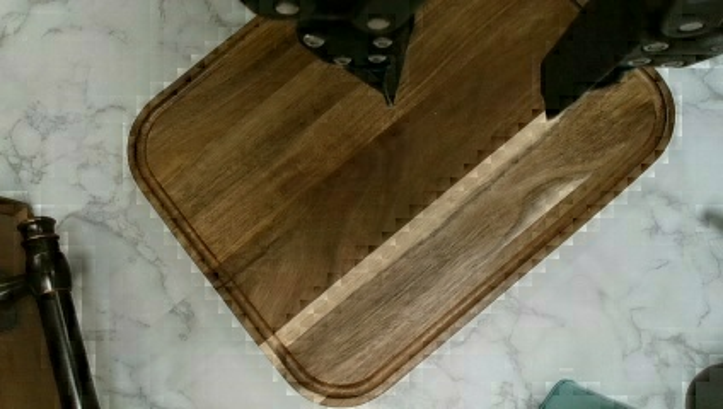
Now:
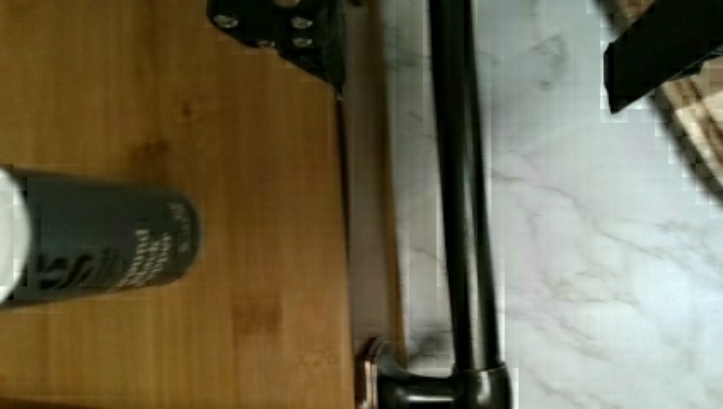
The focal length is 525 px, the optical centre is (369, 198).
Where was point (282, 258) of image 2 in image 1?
out of view
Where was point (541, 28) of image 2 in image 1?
[174, 296]
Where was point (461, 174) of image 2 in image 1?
out of view
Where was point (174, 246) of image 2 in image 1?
out of view
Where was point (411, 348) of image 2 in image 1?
out of view
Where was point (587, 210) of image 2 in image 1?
out of view
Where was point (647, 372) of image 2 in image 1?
out of view
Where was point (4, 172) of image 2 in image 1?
out of view
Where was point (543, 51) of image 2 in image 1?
[179, 313]
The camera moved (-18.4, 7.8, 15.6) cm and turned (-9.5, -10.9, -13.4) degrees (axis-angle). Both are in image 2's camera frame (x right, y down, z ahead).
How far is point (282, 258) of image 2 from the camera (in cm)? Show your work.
Match in image 1: out of view, so can't triangulate
Estimated depth ≈ 21.1 cm
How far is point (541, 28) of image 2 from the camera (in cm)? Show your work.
Match in image 1: (174, 296)
Lens distortion: small
With the camera's turn undone = (174, 296) rotated by (9.5, 10.9, 13.4) degrees = (276, 172)
Parallax in x = 276 - 541 = -265 px
Pixels from centre = 276 - 369 = -93 px
Depth = (focal length × move right - pixels from centre × move ahead) / parallax = (525 × (-18.4) - (-93) × 15.6) / (-265) = (-9660 - (-1450.8)) / (-265) = -8209.2 / (-265) = 31.0 cm
